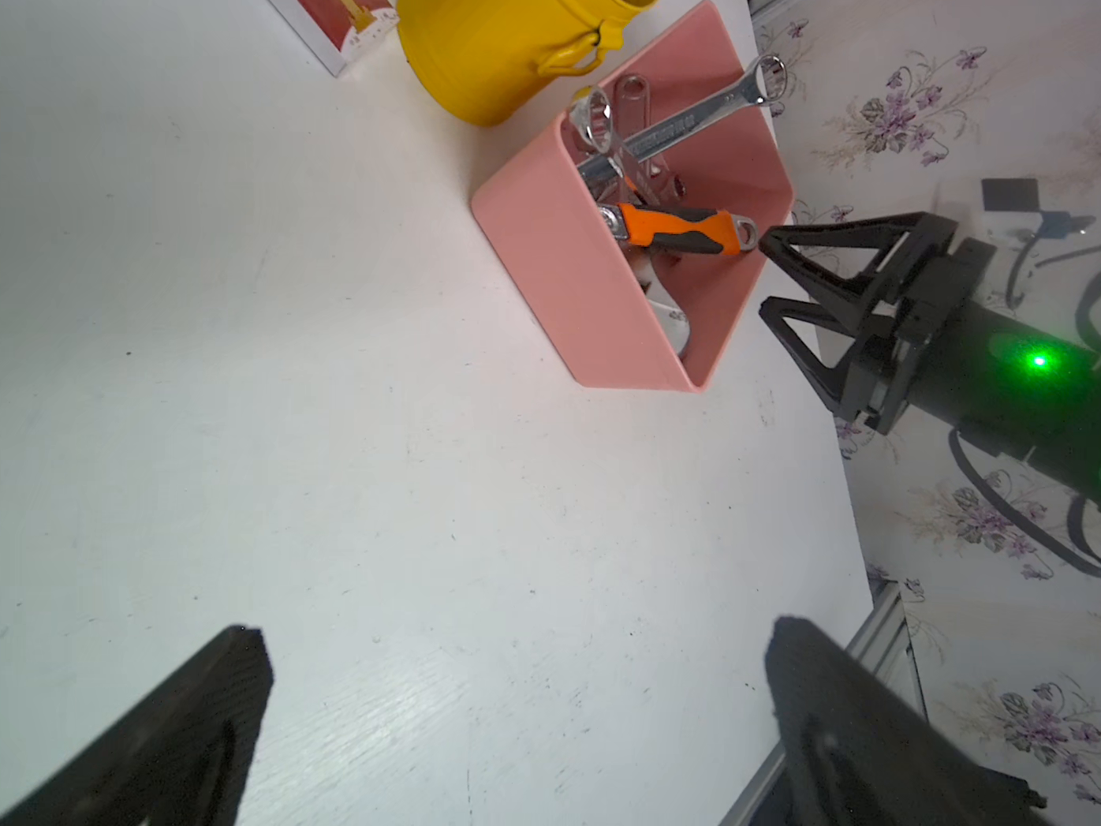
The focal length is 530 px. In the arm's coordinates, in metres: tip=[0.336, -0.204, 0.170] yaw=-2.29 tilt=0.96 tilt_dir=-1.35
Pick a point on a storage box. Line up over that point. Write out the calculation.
Storage box: at (533, 206)
Going straight down, the gripper lands at: (266, 559)
Offset right in the picture ≈ 0.100 m
Offset up in the picture ≈ 0.161 m
Picture right, in the arm's axes = (cos(yaw), sin(yaw)) = (cos(-2.29), sin(-2.29)) = (-0.659, -0.752)
Picture up, in the arm's axes = (-sin(yaw), cos(yaw)) = (0.752, -0.659)
Move = offset right · picture right + offset up · picture up = 0.100 · (-0.659, -0.752) + 0.161 · (0.752, -0.659) = (0.055, -0.181) m
New position = tip + move = (0.336, -0.204) + (0.055, -0.181) = (0.391, -0.385) m
Distance to move = √(0.055² + (-0.181)²) = 0.189 m
Lined up before moving (within 0.02 m)? 0.189 ≥ 0.02, so no
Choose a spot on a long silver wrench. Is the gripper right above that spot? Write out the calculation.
Long silver wrench: at (675, 127)
Going straight down, the gripper lands at: (266, 559)
Offset right in the picture ≈ 0.223 m
Offset up in the picture ≈ 0.257 m
Picture right, in the arm's axes = (cos(yaw), sin(yaw)) = (cos(-2.29), sin(-2.29)) = (-0.659, -0.752)
Picture up, in the arm's axes = (-sin(yaw), cos(yaw)) = (0.752, -0.659)
Move = offset right · picture right + offset up · picture up = 0.223 · (-0.659, -0.752) + 0.257 · (0.752, -0.659) = (0.046, -0.337) m
New position = tip + move = (0.336, -0.204) + (0.046, -0.337) = (0.382, -0.541) m
Distance to move = √(0.046² + (-0.337)²) = 0.340 m
Lined up (within 0.02 m)? 0.340 ≥ 0.02, so no
